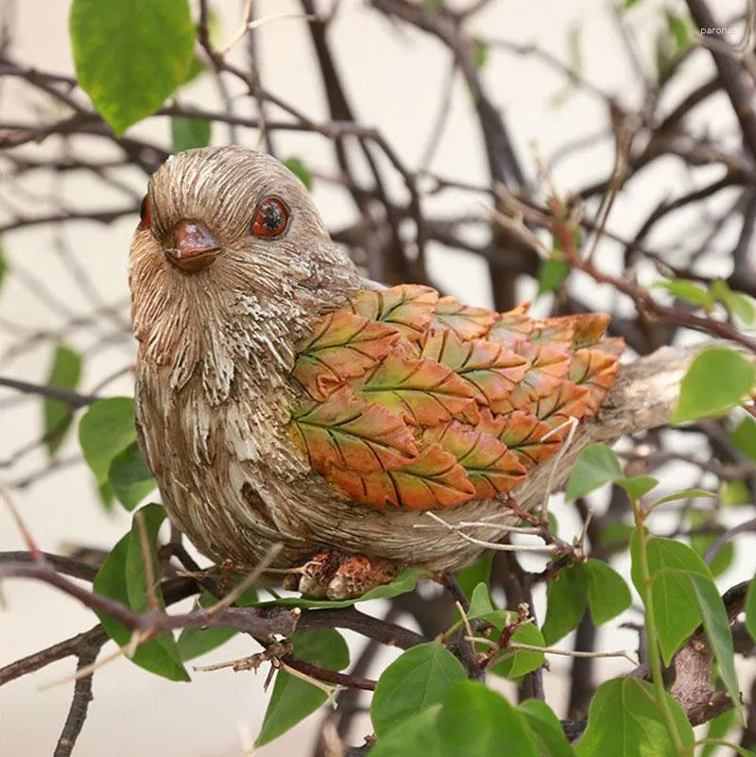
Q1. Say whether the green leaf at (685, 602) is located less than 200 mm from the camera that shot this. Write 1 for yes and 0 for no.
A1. 0

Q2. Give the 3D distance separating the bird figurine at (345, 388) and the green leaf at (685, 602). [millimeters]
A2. Around 93 mm, point to point.

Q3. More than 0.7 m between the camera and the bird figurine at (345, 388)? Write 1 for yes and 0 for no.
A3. 0

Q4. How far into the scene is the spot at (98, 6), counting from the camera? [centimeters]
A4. Around 39.4 cm.

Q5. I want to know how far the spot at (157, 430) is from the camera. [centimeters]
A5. The camera is 38.5 cm from the spot at (157, 430).

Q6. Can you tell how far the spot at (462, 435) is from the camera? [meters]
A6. It's 0.377 m away.

